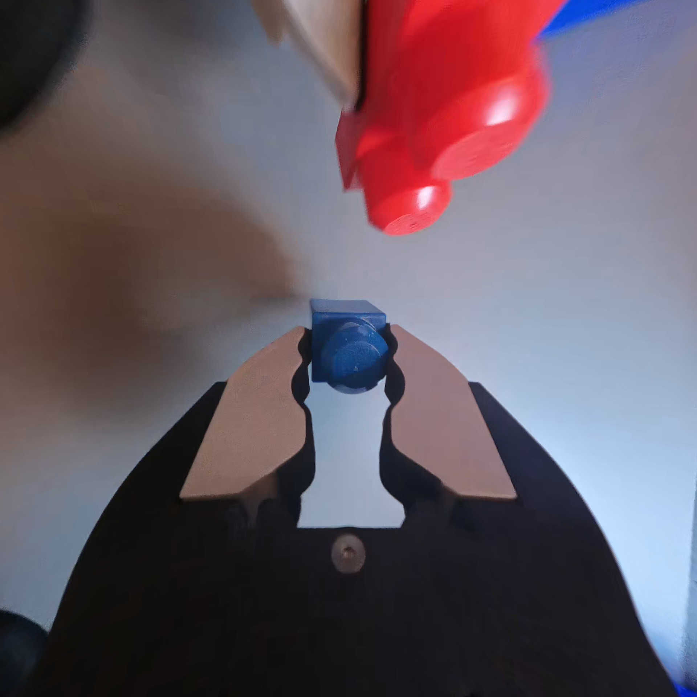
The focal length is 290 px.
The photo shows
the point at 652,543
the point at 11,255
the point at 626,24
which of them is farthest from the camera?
the point at 652,543

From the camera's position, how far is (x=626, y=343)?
22.1cm

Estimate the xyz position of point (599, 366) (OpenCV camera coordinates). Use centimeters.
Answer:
(18.8, 1.3, 22.0)

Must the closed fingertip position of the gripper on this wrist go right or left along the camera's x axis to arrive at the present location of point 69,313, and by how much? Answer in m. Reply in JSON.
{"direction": "left", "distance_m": 0.162}

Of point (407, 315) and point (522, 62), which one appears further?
point (407, 315)

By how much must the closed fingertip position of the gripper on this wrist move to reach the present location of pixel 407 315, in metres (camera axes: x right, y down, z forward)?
(0.040, -0.014, 0.054)

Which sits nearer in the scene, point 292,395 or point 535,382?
point 292,395

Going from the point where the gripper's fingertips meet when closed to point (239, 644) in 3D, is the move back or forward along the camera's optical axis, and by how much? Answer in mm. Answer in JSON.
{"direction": "back", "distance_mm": 104}

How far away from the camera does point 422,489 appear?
2.63 inches

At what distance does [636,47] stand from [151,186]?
1.126 ft

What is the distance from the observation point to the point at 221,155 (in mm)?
176

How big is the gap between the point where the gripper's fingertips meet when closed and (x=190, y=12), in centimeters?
20.8

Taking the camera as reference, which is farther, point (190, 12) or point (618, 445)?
point (618, 445)

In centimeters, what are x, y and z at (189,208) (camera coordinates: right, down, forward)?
(-9.6, -8.4, 17.6)

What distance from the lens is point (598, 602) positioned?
47 millimetres

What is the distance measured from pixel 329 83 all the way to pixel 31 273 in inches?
7.85

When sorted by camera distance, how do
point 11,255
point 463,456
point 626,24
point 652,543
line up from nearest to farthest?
point 463,456 → point 11,255 → point 626,24 → point 652,543

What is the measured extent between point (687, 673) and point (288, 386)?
421 mm

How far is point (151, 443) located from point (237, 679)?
17.9 centimetres

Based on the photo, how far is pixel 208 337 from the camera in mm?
182

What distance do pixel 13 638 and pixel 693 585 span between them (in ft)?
1.57

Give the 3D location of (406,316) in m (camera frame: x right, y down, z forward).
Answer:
(0.039, -0.022, 0.198)

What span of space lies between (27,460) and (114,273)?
121 millimetres

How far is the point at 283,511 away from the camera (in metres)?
0.06

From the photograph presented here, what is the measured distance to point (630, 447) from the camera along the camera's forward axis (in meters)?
0.23

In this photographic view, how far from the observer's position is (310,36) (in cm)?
6.8

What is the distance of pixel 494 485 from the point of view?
6.4 cm
